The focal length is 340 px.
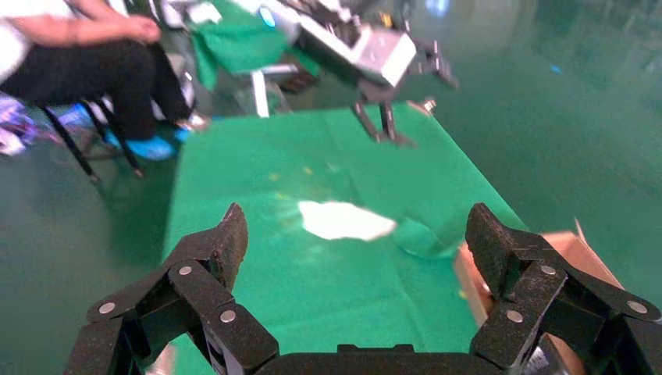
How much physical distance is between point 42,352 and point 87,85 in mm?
968

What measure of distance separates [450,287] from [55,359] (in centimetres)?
129.3

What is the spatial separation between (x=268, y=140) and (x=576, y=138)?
1.87 m

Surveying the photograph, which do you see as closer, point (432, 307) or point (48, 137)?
point (432, 307)

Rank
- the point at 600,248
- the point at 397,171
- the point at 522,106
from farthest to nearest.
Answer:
the point at 522,106 → the point at 600,248 → the point at 397,171

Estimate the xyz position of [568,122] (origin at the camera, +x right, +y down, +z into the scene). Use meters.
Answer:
(1.390, -0.408, 1.992)

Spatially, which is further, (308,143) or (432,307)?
(308,143)

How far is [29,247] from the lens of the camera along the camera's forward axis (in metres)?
1.40

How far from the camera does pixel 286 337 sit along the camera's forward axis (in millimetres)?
435

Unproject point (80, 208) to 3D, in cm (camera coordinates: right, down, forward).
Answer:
(-116.8, 7.8, 155.6)

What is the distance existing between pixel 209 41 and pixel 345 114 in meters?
1.02

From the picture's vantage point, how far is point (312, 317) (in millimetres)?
454

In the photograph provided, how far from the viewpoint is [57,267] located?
1331mm

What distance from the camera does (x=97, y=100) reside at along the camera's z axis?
141.4cm

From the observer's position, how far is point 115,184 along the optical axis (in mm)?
1671

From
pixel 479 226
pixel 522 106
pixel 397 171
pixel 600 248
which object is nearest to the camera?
pixel 479 226

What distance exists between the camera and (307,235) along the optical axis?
1.828 feet

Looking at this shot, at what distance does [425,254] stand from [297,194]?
0.25 meters

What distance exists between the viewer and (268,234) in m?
0.56

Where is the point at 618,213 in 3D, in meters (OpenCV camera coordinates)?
(1.250, 0.098, 1.475)

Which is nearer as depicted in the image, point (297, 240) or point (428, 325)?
point (428, 325)

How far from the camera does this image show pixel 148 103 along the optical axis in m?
1.54

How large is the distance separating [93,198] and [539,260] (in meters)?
1.92
